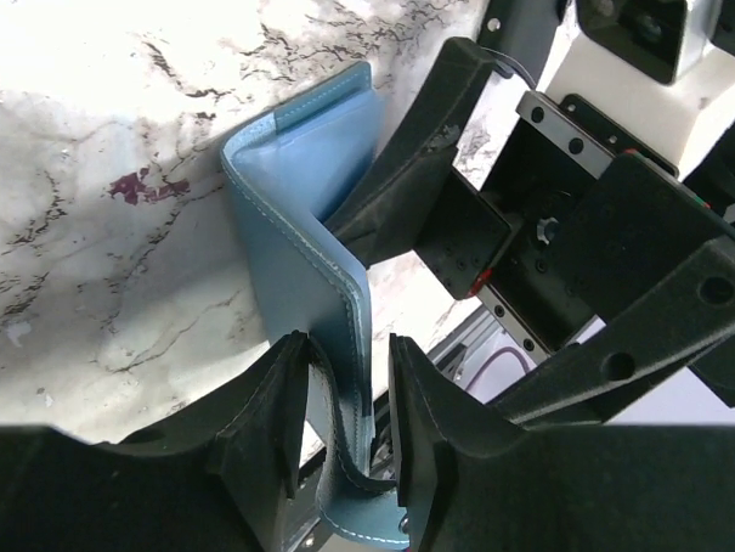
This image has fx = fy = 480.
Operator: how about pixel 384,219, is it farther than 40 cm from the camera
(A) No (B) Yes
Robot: A
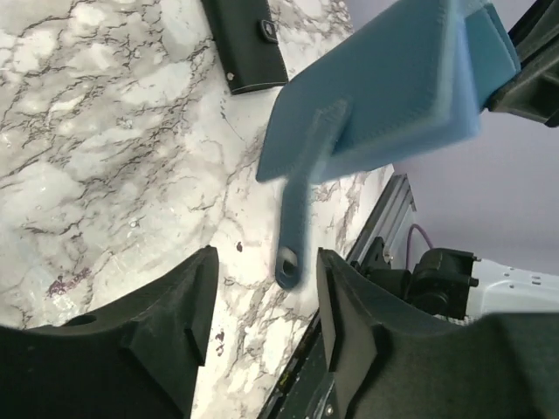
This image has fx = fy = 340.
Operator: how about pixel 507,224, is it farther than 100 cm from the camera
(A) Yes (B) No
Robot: B
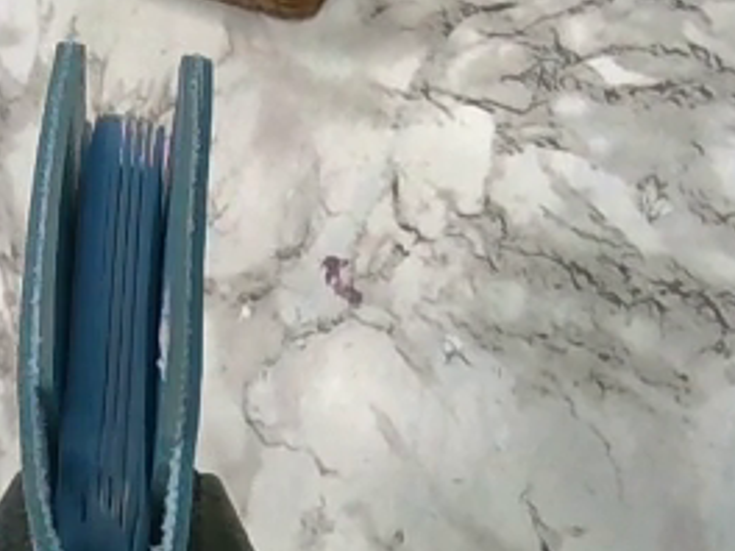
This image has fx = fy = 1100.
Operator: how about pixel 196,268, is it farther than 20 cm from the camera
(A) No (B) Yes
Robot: A
